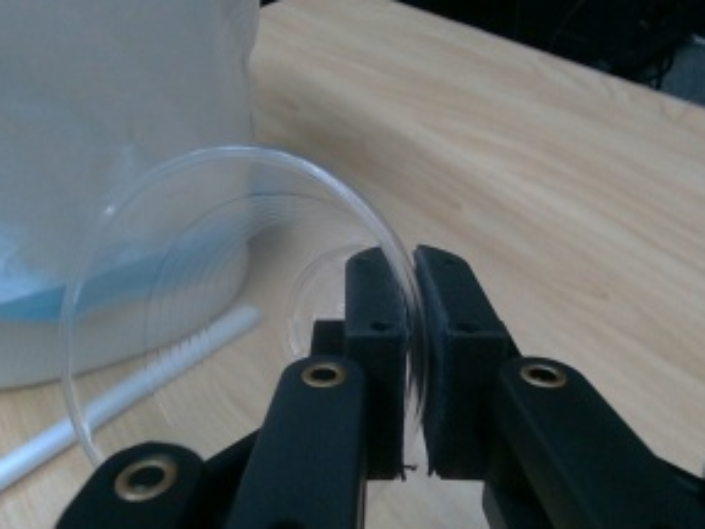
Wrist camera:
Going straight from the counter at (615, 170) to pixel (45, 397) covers 341 millimeters.
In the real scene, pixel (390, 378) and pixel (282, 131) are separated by 354 millimeters, point to point.
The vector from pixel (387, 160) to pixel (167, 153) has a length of 188 millimeters.
